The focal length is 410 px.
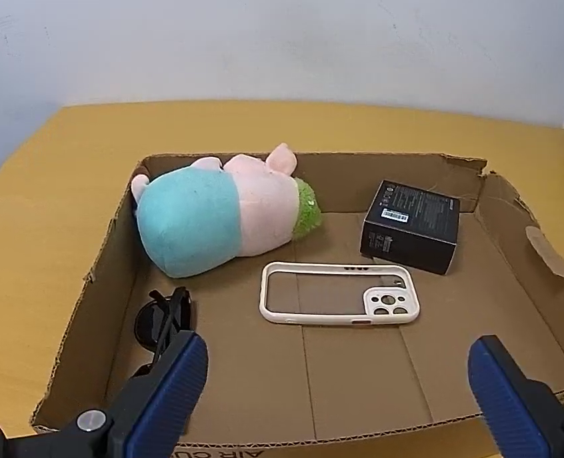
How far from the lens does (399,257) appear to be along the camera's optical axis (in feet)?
1.393

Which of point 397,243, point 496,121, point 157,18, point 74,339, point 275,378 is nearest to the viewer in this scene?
point 74,339

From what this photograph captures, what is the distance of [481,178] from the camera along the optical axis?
0.498m

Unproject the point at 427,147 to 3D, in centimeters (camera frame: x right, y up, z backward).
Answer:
(27.0, 15.4, -72.0)

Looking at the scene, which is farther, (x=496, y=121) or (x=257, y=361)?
(x=496, y=121)

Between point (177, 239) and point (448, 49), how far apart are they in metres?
0.777

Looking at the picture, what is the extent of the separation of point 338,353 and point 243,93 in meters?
0.676

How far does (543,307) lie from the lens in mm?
365

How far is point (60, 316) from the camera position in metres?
0.357

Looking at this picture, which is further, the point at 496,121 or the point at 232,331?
the point at 496,121

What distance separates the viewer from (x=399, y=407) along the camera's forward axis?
0.959ft

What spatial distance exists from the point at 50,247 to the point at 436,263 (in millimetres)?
446

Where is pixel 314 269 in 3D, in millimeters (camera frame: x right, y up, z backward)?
(33, -42, -416)

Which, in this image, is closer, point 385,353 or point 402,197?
point 385,353

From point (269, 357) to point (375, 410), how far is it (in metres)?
0.098

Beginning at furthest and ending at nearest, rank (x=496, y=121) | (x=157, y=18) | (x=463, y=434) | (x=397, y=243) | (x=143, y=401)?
(x=496, y=121), (x=157, y=18), (x=397, y=243), (x=463, y=434), (x=143, y=401)

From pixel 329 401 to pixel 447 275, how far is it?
0.205 meters

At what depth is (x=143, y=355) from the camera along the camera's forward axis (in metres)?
0.325

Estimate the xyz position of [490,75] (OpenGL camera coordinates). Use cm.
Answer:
(49.4, 37.5, -84.8)

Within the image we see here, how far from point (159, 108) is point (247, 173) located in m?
0.522

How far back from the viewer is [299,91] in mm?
868

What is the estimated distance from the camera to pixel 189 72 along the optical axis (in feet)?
2.705

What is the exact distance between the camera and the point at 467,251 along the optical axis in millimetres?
452
